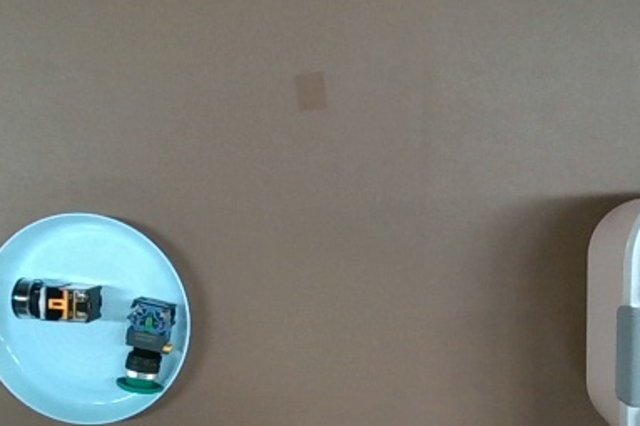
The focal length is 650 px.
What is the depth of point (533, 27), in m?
0.526
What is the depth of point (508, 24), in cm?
52.6
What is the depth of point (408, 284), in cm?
56.0
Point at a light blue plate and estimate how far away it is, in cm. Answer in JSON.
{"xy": [60, 368], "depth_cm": 58.0}
